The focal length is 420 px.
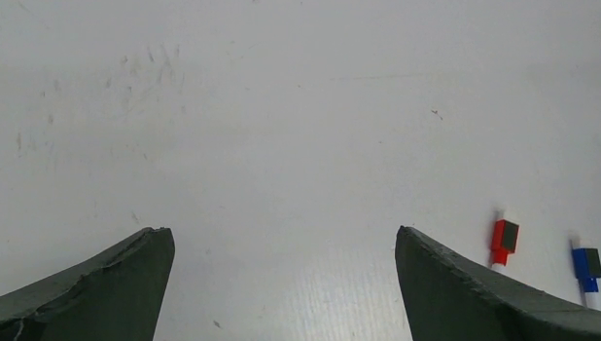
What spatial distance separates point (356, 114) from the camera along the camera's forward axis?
1.116 ft

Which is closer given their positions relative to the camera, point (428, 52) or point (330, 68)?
point (330, 68)

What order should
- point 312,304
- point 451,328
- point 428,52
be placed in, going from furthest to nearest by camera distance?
point 428,52 → point 312,304 → point 451,328

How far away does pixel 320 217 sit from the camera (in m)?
0.308

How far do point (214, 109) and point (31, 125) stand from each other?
0.129 metres

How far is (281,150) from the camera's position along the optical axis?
31.9 cm

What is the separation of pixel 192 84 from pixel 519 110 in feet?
0.906

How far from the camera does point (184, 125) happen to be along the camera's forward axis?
312 mm

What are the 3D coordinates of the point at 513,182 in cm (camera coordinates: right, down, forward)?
(17.2, 1.0, 34.6)

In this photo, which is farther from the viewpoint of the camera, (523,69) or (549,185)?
(523,69)

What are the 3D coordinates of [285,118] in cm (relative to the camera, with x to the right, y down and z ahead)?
(-1.2, -4.0, 32.8)

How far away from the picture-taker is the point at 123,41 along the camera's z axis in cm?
32.4

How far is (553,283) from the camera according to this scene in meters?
0.325

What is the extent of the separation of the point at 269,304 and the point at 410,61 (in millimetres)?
231

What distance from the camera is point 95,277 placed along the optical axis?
95 mm

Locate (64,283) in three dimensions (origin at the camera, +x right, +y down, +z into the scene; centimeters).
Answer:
(-5.3, 2.5, 9.2)

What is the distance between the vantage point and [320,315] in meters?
0.286

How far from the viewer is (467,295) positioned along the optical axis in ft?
0.297

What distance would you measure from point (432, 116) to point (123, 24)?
0.258 m

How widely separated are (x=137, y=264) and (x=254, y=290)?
0.178 metres

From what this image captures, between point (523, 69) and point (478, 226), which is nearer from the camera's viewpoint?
point (478, 226)

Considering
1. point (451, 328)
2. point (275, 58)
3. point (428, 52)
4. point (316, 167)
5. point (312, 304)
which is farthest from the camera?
point (428, 52)

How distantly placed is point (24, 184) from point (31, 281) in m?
0.066
